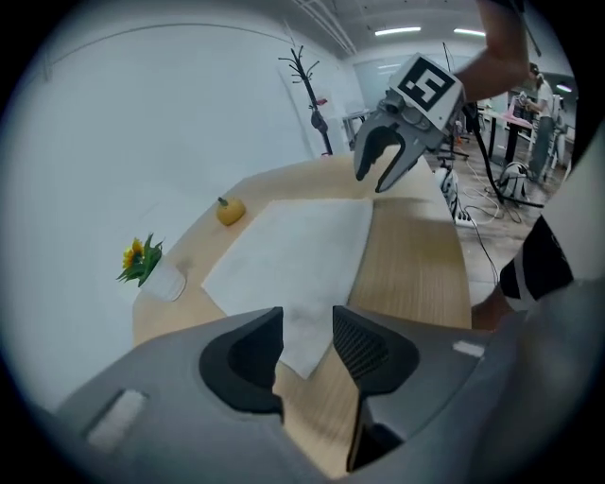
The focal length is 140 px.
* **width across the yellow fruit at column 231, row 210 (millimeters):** 93
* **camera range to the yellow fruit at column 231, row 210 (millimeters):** 403
